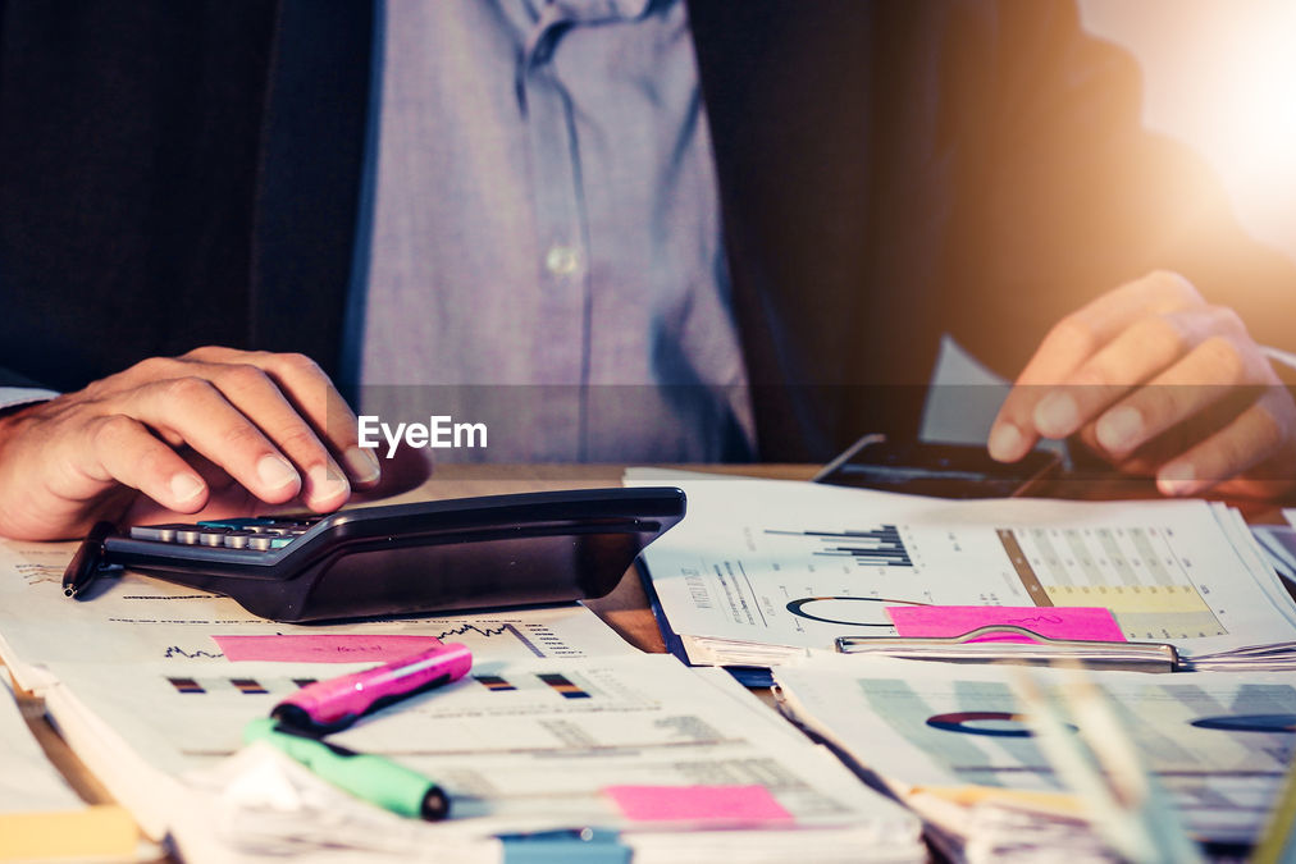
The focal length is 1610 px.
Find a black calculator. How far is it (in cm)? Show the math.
Position in the image: (398, 552)
Endpoints: (69, 571), (684, 512)
Size in the image = √((684 − 69)² + (571 − 512)²) = 618 px
True size ≈ 22.4 cm
Depth = focal length × true size ÷ size in the image = 1610 × 22.4 ÷ 618 = 58.4 cm
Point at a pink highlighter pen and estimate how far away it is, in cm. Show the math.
Position in the image: (368, 690)
Endpoints: (278, 722), (470, 654)
Size in the image = √((470 − 278)² + (722 − 654)²) = 204 px
True size ≈ 5.9 cm
Depth = focal length × true size ÷ size in the image = 1610 × 5.9 ÷ 204 = 46.6 cm
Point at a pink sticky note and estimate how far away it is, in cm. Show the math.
Position in the image: (1007, 617)
Endpoints: (890, 618), (1117, 624)
Size in the image = √((1117 − 890)² + (624 − 618)²) = 227 px
True size ≈ 8.5 cm
Depth = focal length × true size ÷ size in the image = 1610 × 8.5 ÷ 227 = 60.3 cm
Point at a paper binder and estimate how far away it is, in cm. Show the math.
Position in the image: (1022, 652)
Endpoints: (835, 641), (1180, 658)
Size in the image = √((1180 − 835)² + (658 − 641)²) = 345 px
True size ≈ 12.0 cm
Depth = focal length × true size ÷ size in the image = 1610 × 12.0 ÷ 345 = 56.0 cm
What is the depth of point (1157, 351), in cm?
82.5
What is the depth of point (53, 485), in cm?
67.0
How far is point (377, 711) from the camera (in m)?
0.472
